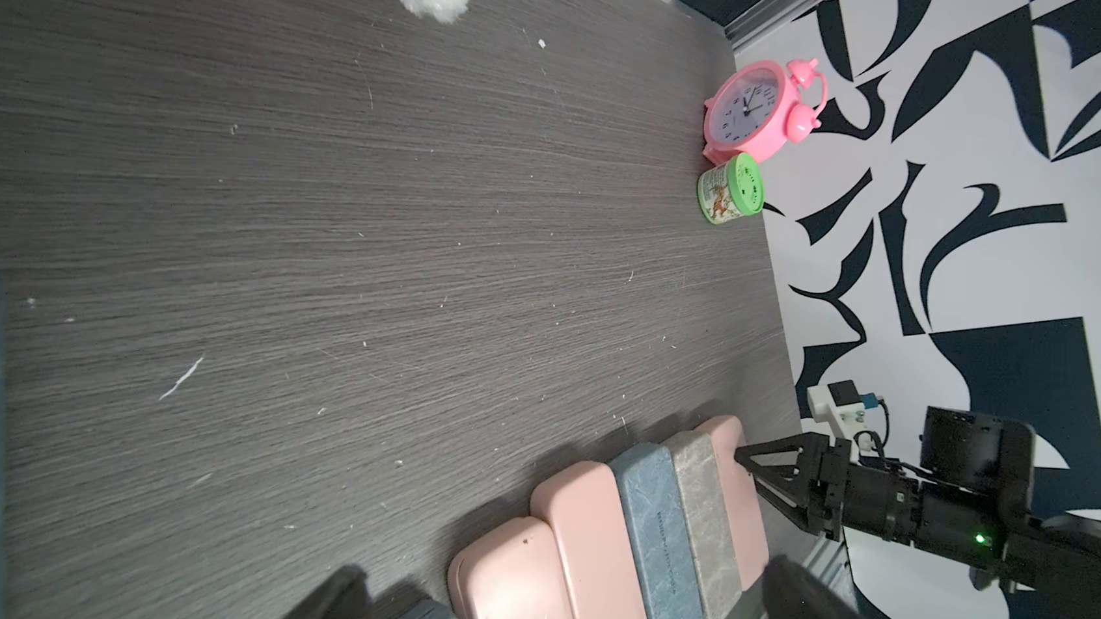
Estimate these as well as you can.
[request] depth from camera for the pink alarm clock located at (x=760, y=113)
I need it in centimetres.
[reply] About 51.0 centimetres.
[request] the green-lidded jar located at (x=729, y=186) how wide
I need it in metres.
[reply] About 0.074 metres.
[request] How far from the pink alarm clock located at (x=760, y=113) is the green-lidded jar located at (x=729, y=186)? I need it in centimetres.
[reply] About 9.1 centimetres.
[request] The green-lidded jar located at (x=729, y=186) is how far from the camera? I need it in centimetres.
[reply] About 50.4 centimetres.
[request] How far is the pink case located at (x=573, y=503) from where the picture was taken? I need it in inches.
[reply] About 12.3 inches.
